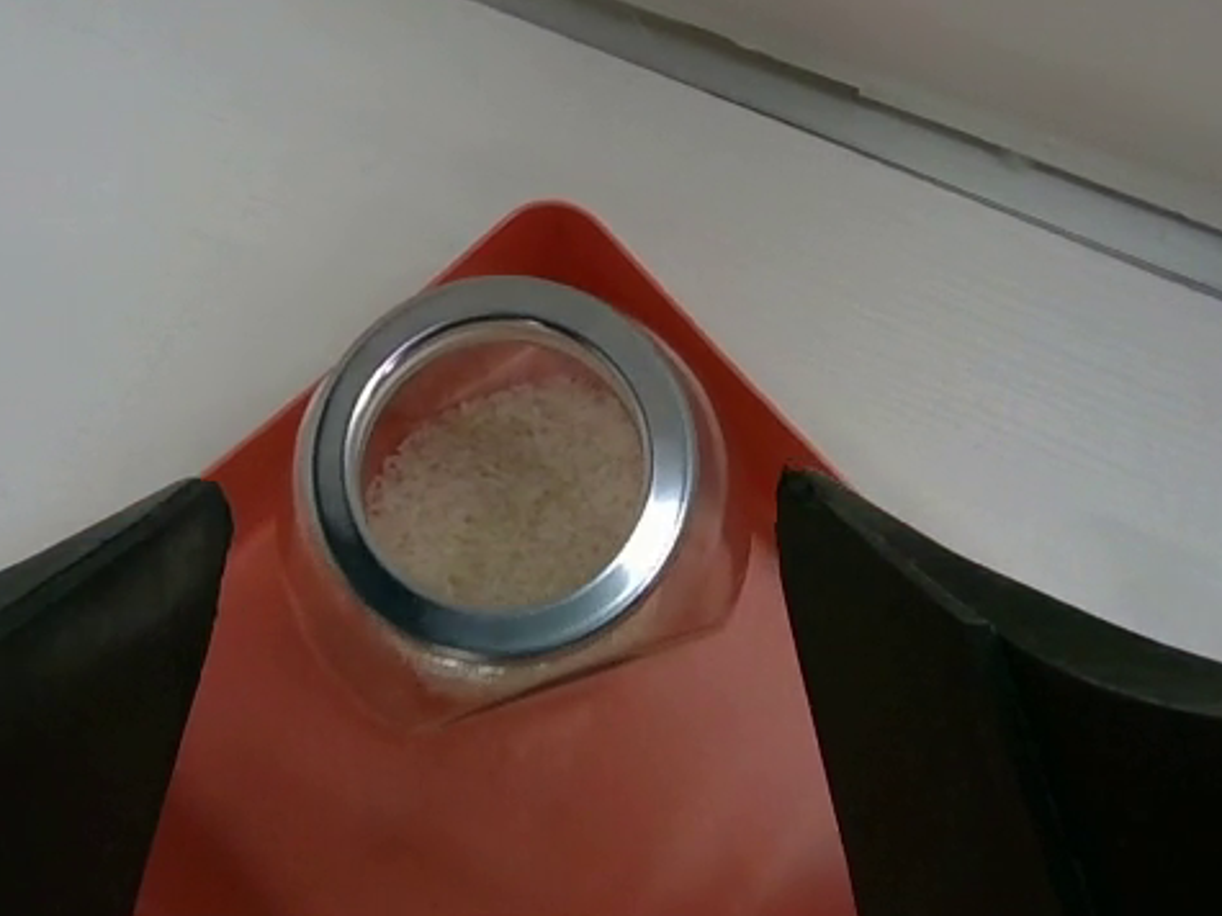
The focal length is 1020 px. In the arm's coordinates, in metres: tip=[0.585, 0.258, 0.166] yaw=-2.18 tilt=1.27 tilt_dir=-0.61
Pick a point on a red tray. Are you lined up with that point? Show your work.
Red tray: at (623, 822)
Where the gripper would land if it went straight down: (520, 608)
Error right in the image ≈ 0.025 m
Error up in the image ≈ -0.048 m
Image right, in the arm's axes = (cos(yaw), sin(yaw)) = (cos(-2.18), sin(-2.18)) = (-0.572, -0.820)
Image up, in the arm's axes = (-sin(yaw), cos(yaw)) = (0.820, -0.572)
Move = error right × image right + error up × image up = 0.025 × (-0.572, -0.820) + (-0.048) × (0.820, -0.572) = (-0.054, 0.007) m
New position = tip + move = (0.585, 0.258) + (-0.054, 0.007) = (0.531, 0.265) m
Distance to move = √((-0.054)² + 0.007²) = 0.054 m
Lined up (within 0.02 m)? 0.054 ≥ 0.02, so no
